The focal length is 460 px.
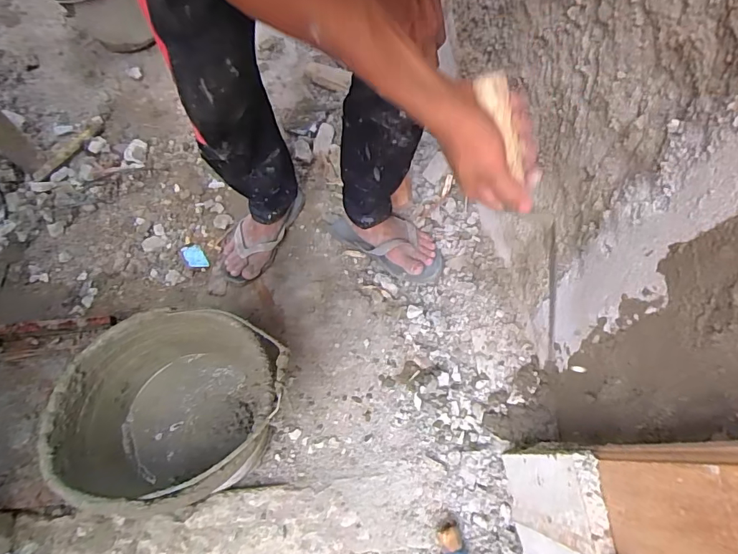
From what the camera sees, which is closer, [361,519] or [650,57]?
[650,57]

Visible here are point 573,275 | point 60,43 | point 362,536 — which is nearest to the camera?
point 573,275

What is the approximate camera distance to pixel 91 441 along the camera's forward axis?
674 millimetres

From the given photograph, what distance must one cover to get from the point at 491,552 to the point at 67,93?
133.6 centimetres

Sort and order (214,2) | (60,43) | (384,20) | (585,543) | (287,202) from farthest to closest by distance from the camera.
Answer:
(60,43) → (287,202) → (214,2) → (585,543) → (384,20)

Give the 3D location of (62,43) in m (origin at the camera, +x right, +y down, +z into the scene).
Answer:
(-0.786, -0.599, 1.175)

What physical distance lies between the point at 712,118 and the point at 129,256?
1017mm

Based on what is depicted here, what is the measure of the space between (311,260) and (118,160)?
0.525 metres

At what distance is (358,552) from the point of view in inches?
26.89

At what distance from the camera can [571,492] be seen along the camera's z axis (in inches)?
17.98

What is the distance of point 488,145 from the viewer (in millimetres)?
403

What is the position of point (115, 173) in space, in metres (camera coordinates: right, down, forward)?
(-0.577, -0.236, 1.042)

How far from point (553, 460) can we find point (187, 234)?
0.840m

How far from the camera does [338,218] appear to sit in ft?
3.298

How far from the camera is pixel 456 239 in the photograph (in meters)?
0.919

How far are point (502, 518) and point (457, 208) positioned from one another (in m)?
0.581

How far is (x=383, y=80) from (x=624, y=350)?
0.383m

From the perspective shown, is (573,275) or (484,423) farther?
(484,423)

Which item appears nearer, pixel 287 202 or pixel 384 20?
pixel 384 20

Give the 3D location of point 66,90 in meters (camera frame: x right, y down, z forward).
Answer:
(-0.749, -0.462, 1.133)

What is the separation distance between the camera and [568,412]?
0.650 m

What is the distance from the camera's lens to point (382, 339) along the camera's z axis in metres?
0.816

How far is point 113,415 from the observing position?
0.713m
